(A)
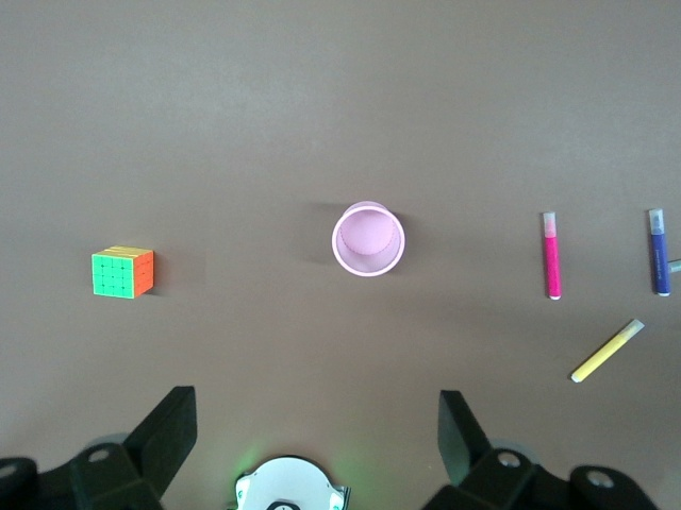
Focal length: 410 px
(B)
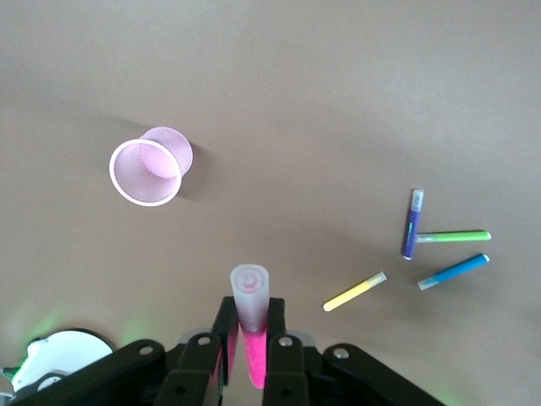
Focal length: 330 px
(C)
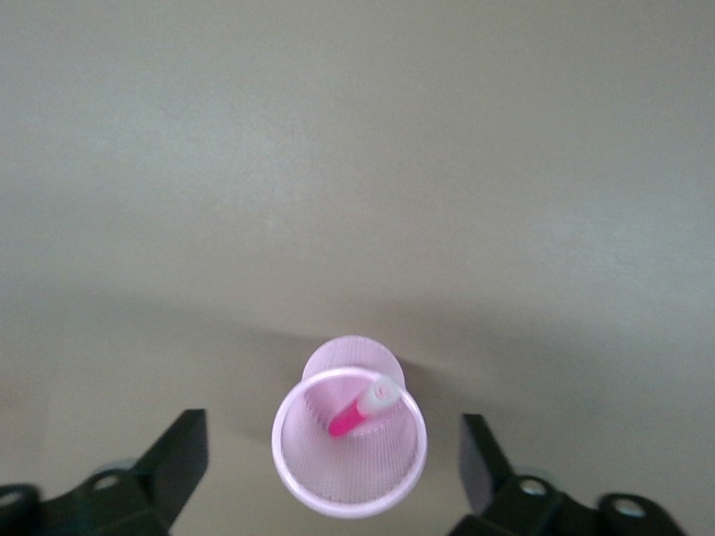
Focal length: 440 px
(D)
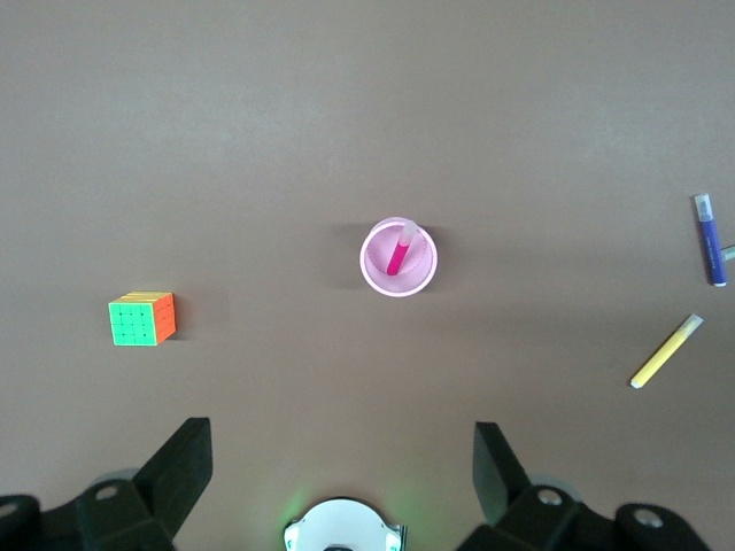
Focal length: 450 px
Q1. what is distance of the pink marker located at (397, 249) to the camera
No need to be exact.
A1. 21 in.

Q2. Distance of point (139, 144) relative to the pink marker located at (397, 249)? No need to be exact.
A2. 15 in.

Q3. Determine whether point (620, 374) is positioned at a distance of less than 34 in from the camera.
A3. Yes.

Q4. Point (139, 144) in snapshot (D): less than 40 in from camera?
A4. Yes.

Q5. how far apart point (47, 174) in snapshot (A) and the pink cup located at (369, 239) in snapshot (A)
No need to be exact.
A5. 19 in.

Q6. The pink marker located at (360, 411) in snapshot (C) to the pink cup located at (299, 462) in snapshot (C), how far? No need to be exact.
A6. 2 in.

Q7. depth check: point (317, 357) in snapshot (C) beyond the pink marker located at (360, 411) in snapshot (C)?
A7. Yes.

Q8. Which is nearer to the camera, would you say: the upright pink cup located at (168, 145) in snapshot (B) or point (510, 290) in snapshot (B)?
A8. The upright pink cup located at (168, 145) in snapshot (B).

